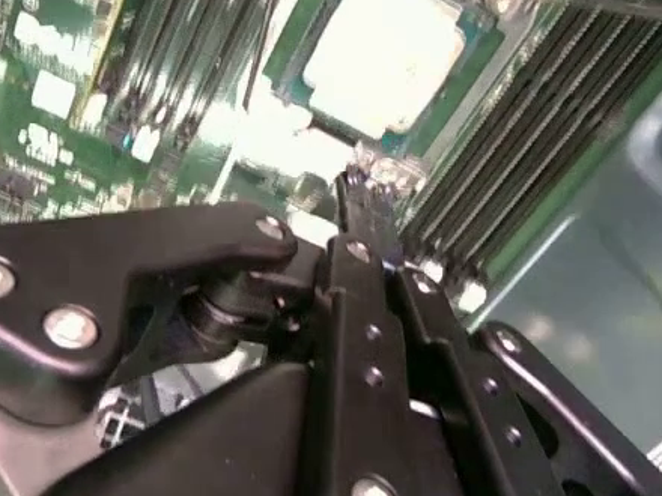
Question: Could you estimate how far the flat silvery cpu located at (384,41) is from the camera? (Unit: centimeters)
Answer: Approximately 19.1 cm.

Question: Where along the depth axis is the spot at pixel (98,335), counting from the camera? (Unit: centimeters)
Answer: Looks like 7.1 cm.

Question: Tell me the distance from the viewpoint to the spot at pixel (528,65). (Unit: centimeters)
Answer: It's roughly 20.2 cm from the lens.

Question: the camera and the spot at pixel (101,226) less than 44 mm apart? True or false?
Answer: false

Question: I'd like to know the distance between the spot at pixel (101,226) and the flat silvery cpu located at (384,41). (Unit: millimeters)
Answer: About 129 mm.

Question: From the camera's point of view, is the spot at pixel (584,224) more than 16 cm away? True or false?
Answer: true

